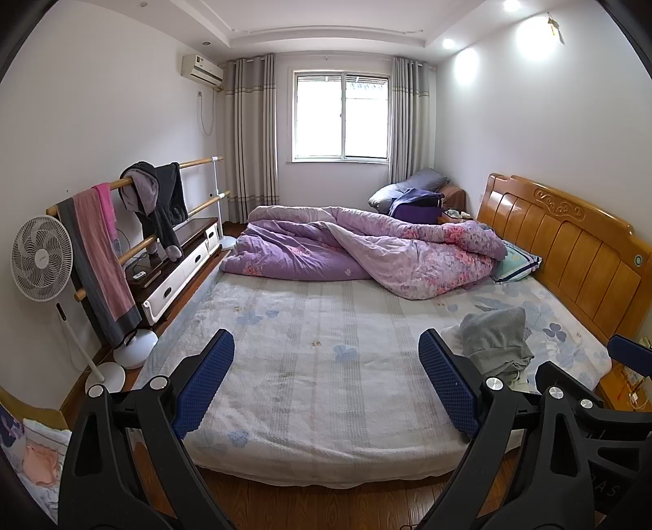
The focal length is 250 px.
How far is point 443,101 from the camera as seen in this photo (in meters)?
2.735

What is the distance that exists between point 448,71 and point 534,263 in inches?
114.24

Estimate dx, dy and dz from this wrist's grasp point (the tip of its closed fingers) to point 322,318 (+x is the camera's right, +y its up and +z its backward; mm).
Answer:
(-13, -205, -920)

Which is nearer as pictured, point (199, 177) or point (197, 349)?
point (197, 349)

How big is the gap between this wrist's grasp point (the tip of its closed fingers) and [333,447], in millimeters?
611

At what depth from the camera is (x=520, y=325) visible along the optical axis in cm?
58.7

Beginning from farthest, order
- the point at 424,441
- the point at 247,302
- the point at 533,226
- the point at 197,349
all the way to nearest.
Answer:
1. the point at 533,226
2. the point at 247,302
3. the point at 197,349
4. the point at 424,441

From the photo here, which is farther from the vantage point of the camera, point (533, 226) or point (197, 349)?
point (533, 226)

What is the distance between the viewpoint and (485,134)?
1948 mm

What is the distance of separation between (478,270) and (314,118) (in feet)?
10.330

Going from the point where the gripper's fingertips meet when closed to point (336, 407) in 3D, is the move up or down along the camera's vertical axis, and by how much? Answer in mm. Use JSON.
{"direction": "down", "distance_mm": 400}

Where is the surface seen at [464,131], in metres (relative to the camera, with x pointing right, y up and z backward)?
(1.664, 1.568, -2.350)

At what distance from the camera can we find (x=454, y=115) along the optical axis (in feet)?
8.297

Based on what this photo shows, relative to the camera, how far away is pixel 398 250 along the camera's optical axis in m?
1.326

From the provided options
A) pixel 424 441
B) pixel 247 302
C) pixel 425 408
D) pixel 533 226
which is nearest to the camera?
pixel 424 441

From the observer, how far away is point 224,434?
0.534m

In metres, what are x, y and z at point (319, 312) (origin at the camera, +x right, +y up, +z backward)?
(-0.027, -0.220, -1.088)

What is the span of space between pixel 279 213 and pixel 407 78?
2.940 m

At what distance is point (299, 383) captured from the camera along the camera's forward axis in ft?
2.426

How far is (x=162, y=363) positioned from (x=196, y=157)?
9.065 ft

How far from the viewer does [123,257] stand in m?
1.228

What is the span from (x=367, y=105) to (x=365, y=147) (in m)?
0.674

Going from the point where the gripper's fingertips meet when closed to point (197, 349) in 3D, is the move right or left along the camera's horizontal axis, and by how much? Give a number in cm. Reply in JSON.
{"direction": "left", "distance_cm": 48.3}

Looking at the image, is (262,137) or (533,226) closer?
(533,226)

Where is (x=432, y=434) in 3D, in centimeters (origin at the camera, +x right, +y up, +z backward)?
(30.7, -49.5, -54.3)

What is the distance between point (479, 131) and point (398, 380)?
104.43 inches

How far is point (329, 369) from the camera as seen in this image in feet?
2.625
